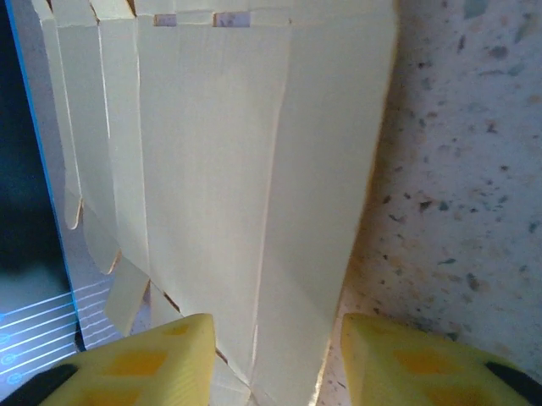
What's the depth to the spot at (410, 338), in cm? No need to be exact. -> 7cm
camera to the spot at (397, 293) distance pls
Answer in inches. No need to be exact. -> 3in
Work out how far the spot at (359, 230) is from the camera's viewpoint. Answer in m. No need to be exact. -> 0.09m
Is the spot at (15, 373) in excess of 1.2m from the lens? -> no
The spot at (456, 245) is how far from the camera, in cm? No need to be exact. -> 7cm
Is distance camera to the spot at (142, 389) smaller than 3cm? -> no
